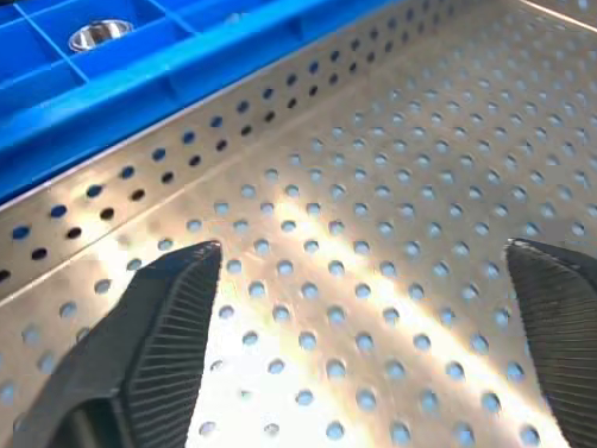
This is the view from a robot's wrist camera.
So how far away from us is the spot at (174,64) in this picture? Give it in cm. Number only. 22.4
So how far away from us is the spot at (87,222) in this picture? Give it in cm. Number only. 22.1
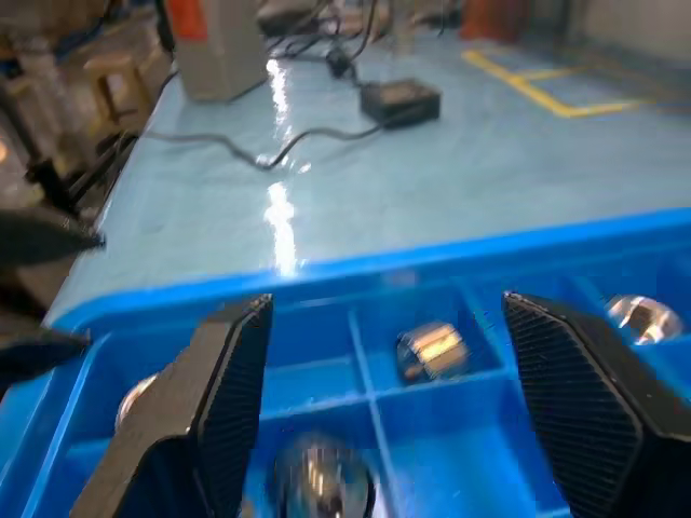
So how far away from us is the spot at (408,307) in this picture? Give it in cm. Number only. 20.4
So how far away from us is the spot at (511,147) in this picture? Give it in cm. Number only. 44.2
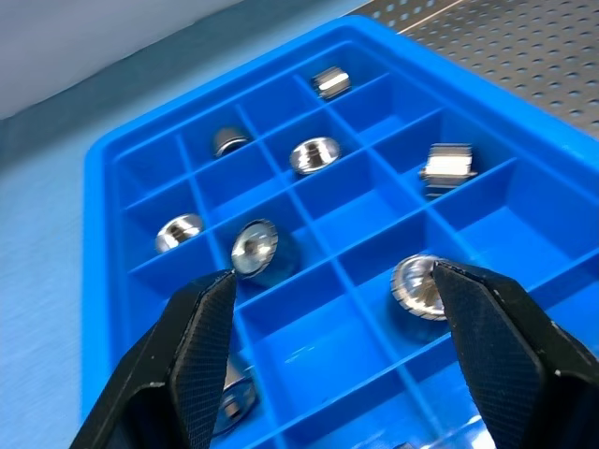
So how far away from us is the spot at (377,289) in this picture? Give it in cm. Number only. 20.0
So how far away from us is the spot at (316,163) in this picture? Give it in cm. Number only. 23.8
